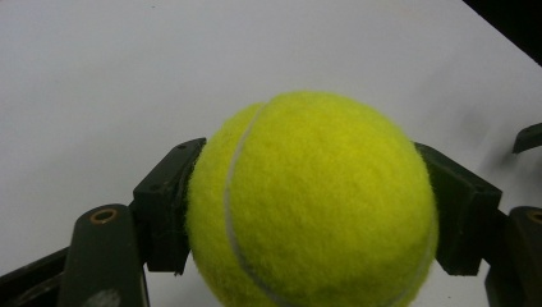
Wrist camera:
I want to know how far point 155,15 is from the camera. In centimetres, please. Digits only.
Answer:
23.4
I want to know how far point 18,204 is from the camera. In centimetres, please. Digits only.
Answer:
15.8
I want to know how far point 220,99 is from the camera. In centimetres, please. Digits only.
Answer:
21.9
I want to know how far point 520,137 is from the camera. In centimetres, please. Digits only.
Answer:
23.8
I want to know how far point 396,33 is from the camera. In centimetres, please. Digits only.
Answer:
31.3
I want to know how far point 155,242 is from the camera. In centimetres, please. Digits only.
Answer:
7.4
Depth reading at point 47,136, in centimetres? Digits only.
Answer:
17.5
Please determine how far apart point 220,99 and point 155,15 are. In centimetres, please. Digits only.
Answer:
9.5
